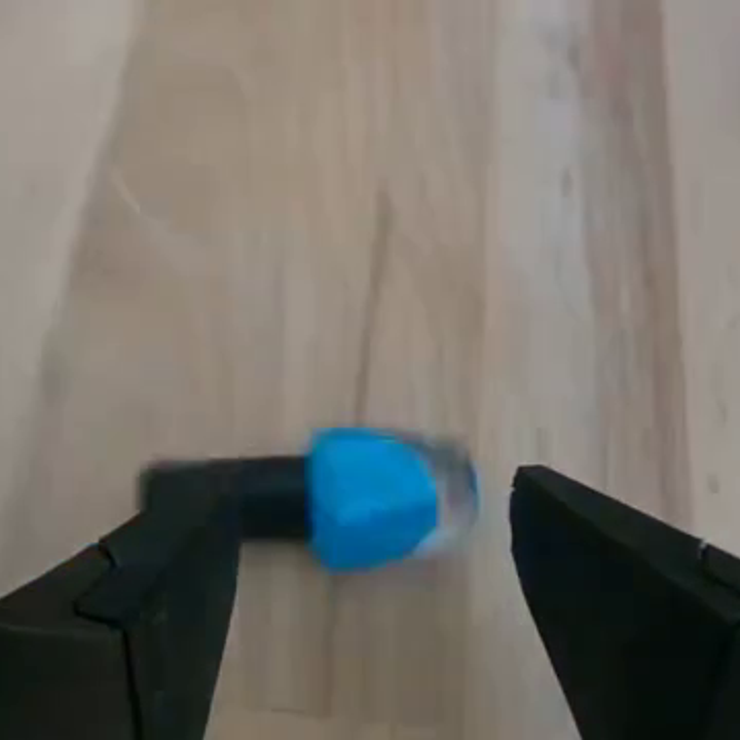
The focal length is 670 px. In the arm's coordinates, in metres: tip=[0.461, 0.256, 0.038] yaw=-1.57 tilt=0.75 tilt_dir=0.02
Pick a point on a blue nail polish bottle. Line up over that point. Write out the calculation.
Blue nail polish bottle: at (371, 494)
Where the gripper would land: (370, 493)
Error right in the picture ≈ 0.001 m
Error up in the picture ≈ 0.000 m
Picture right, in the arm's axes = (cos(yaw), sin(yaw)) = (cos(-1.57), sin(-1.57)) = (0.001, -1.000)
Picture up, in the arm's axes = (-sin(yaw), cos(yaw)) = (1.000, 0.001)
Move = error right × picture right + error up × picture up = 0.001 × (0.001, -1.000) + 0.000 × (1.000, 0.001) = (0.000, -0.001) m
Goal = tip + move = (0.461, 0.256) + (0.000, -0.001) = (0.461, 0.255) m
Length of the move = √(0.000² + (-0.001)²) = 0.001 m
Already lined up (within 0.02 m)? 0.001 < 0.02, so yes
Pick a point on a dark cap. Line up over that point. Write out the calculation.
Dark cap: at (274, 496)
Where the gripper would land: (370, 493)
Error right in the picture ≈ -0.016 m
Error up in the picture ≈ 0.000 m
Picture right, in the arm's axes = (cos(yaw), sin(yaw)) = (cos(-1.57), sin(-1.57)) = (0.001, -1.000)
Picture up, in the arm's axes = (-sin(yaw), cos(yaw)) = (1.000, 0.001)
Move = error right × picture right + error up × picture up = -0.016 × (0.001, -1.000) + 0.000 × (1.000, 0.001) = (0.000, 0.016) m
Goal = tip + move = (0.461, 0.256) + (0.000, 0.016) = (0.461, 0.272) m
Length of the move = √(0.000² + 0.016²) = 0.016 m
Already lined up (within 0.02 m)? 0.016 < 0.02, so yes
